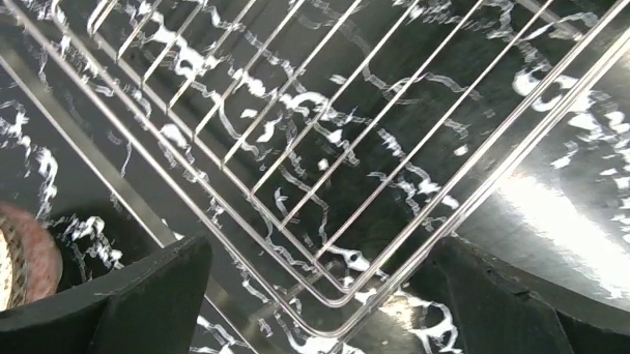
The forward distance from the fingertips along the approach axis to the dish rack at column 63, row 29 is 0.245 metres.
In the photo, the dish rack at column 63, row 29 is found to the left of the gripper.
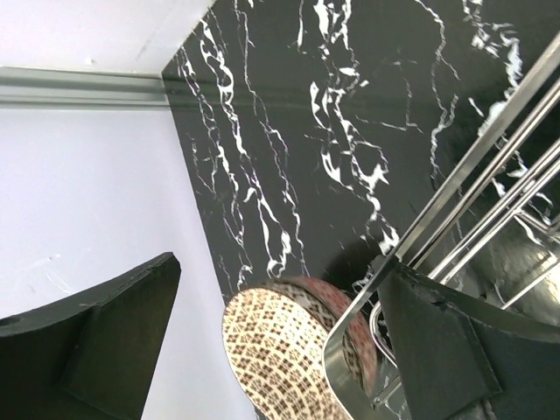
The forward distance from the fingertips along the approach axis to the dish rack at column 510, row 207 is 0.039 metres.
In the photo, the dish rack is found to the right of the gripper.
